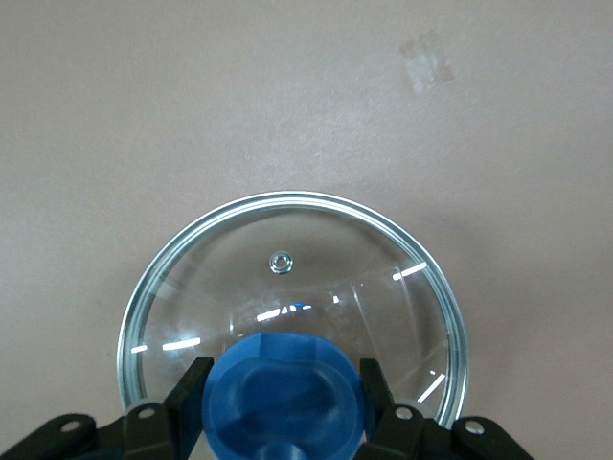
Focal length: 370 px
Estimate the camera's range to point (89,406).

22.2cm, roughly.

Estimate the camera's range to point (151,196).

21.2cm, roughly.

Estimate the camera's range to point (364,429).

13.6cm, roughly.

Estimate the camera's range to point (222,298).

20.1cm, roughly.

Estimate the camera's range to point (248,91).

20.7cm, roughly.

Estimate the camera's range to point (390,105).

20.7cm, roughly.

